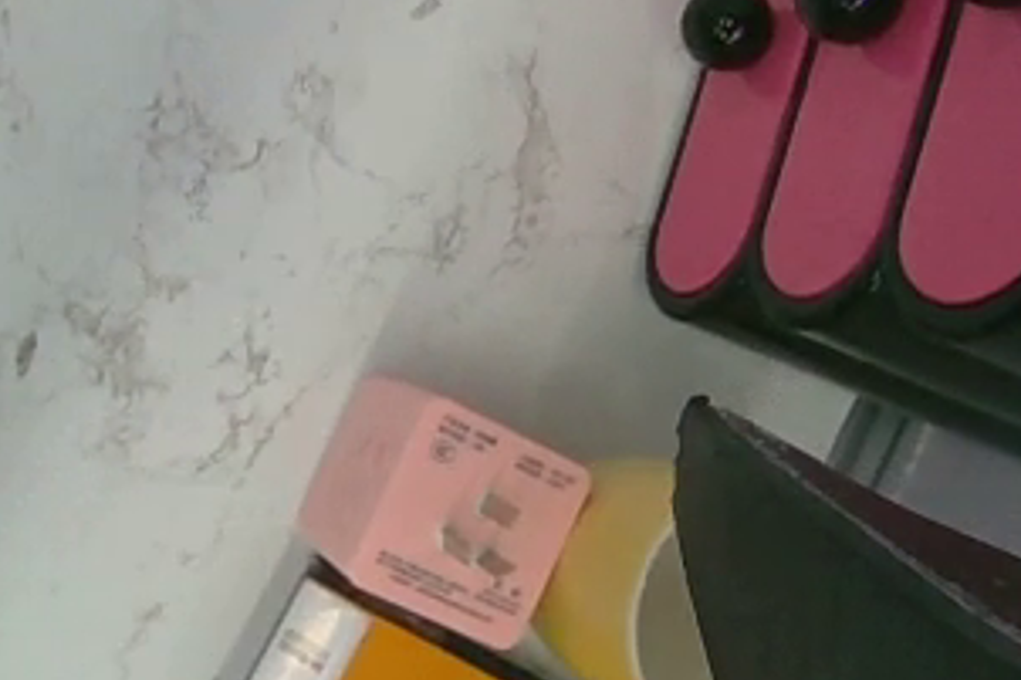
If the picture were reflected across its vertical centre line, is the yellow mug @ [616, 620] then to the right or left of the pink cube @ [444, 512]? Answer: Left
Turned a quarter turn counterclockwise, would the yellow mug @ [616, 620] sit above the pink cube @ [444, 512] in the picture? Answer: Yes
